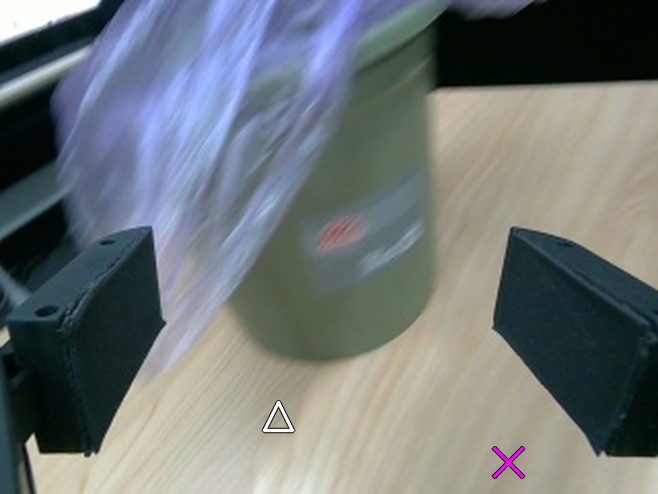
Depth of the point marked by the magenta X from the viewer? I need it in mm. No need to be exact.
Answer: 235 millimetres.
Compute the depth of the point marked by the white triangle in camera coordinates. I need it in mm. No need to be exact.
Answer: 285 millimetres.
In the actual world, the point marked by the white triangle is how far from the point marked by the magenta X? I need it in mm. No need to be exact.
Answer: 134 millimetres.
